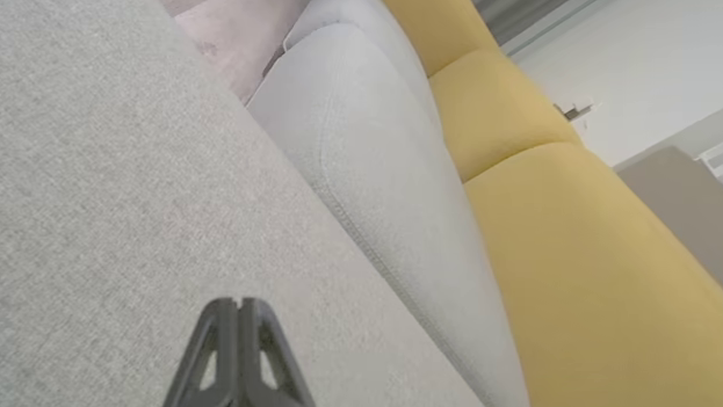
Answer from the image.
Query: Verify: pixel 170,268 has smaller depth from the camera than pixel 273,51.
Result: Yes.
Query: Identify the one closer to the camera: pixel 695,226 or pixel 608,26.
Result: Pixel 695,226.
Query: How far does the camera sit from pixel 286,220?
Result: 35 centimetres.
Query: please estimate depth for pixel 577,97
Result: 258 centimetres.
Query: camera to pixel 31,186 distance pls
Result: 18 centimetres.
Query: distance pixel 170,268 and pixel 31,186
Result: 6 centimetres.
